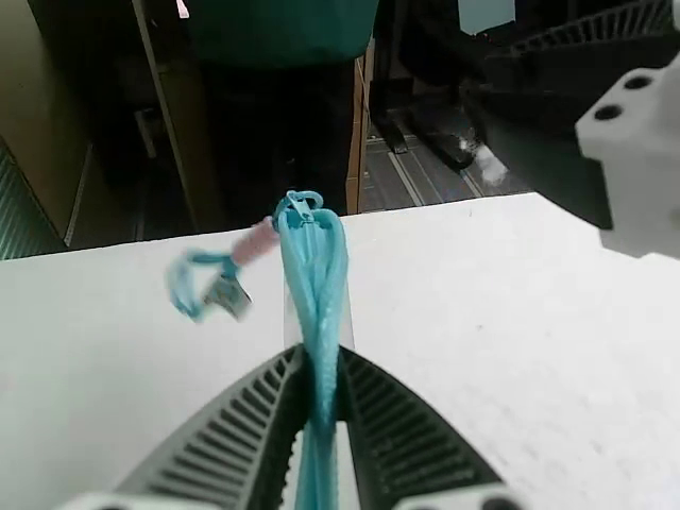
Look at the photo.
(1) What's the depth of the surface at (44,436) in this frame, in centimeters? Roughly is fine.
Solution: About 38 cm from the camera.
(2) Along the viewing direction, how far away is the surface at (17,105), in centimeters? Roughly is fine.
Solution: 109 cm from the camera.
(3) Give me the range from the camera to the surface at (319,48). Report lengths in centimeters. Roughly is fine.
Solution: About 104 cm.
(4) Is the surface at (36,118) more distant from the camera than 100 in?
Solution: no
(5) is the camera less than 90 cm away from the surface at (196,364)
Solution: yes
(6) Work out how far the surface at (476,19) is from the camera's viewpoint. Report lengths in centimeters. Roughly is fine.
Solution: Close to 221 cm.
